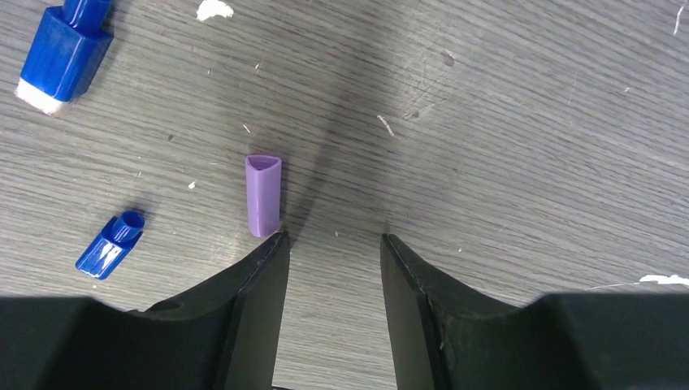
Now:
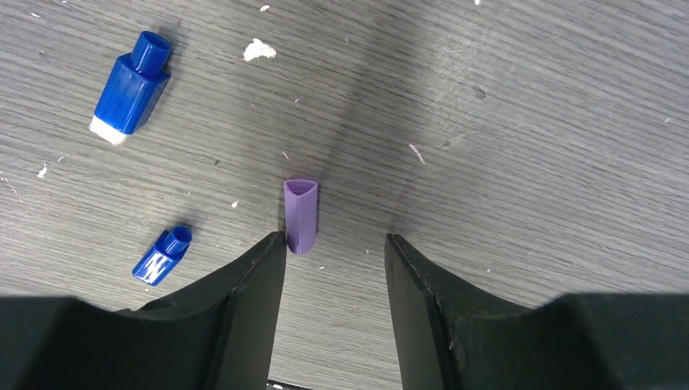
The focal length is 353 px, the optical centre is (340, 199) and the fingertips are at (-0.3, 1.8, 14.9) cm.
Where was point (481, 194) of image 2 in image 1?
[451, 168]
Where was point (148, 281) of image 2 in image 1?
[94, 276]
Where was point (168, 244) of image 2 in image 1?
[116, 231]
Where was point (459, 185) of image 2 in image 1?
[429, 159]
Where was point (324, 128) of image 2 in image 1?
[288, 97]
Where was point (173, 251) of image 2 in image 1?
[122, 239]
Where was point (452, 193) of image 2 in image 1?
[422, 168]
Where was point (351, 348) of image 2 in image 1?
[322, 340]
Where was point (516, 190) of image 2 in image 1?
[486, 164]
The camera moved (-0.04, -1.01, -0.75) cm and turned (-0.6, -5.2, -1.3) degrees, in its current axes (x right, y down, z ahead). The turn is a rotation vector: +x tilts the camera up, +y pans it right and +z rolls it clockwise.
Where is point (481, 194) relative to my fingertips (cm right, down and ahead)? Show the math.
Match in image 1: (451, 168)
Lens distortion: small
Corrected for the turn = (451, 168) rotated by (0.6, 5.2, 1.3) degrees = (488, 166)
Disparity in y = 166 - 194 = -28 px
Pixels from centre = 166 - 199 = -33 px
Depth = (focal length * move down - pixels from centre * move ahead) / disparity = (353 * (-1.01) - (-33) * (-0.75)) / (-28) = (-356.53 - 24.75) / (-28) = -381.28 / (-28) = 13.6 cm
Right of the camera = (x - centre x) * depth / focal length = (481 - 340) * 13.6 / 353 = 5.4 cm
Down from the camera = (y - centre y) * depth / focal length = (194 - 199) * 13.6 / 353 = -0.2 cm
From the fingertips = (right, down, depth) - fingertips = (5.4, -0.2, 13.6) - (-0.3, 1.8, 14.9) = (5.7, -2.0, -1.3) cm
Between the fingers? no
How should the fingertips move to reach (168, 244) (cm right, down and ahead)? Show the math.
Match in image 1: (116, 231)
Lens distortion: small
Corrected for the turn = (116, 231) rotated by (0.6, 5.2, 1.3) degrees = (158, 221)
Disparity in y = 221 - 244 = -23 px
Pixels from centre = 221 - 199 = 22 px
Depth = (focal length * move down - pixels from centre * move ahead) / disparity = (353 * (-1.01) - 22 * (-0.75)) / (-23) = (-356.53 - (-16.5)) / (-23) = -340.03 / (-23) = 14.8 cm
Right of the camera = (x - centre x) * depth / focal length = (168 - 340) * 14.8 / 353 = -7.2 cm
Down from the camera = (y - centre y) * depth / focal length = (244 - 199) * 14.8 / 353 = 1.9 cm
From the fingertips = (right, down, depth) - fingertips = (-7.2, 1.9, 14.8) - (-0.3, 1.8, 14.9) = (-6.9, 0.1, -0.1) cm
Between the fingers? no
